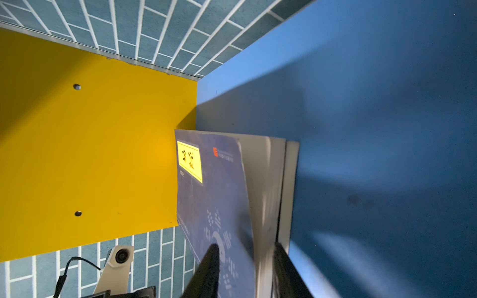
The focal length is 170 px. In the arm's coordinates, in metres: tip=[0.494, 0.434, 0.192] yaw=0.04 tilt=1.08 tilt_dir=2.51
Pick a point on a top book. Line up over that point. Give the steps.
Top book: at (214, 196)
Going straight down, the gripper lands at: (241, 249)
Gap right in the image ≈ -0.026 m
Gap up in the image ≈ 0.025 m
Image right, in the arm's axes = (cos(yaw), sin(yaw)) = (cos(0.04), sin(0.04)) = (0.999, 0.040)
Image up, in the arm's axes = (-sin(yaw), cos(yaw)) = (-0.040, 0.999)
Move = gap right × image right + gap up × image up = -0.026 × (0.999, 0.040) + 0.025 × (-0.040, 0.999) = (-0.027, 0.024) m
Target = tip + move = (0.494, 0.434) + (-0.027, 0.024) = (0.467, 0.458) m
Length of the move = √((-0.027)² + 0.024²) = 0.036 m
Lined up already (within 0.02 m)? 0.036 ≥ 0.02, so no
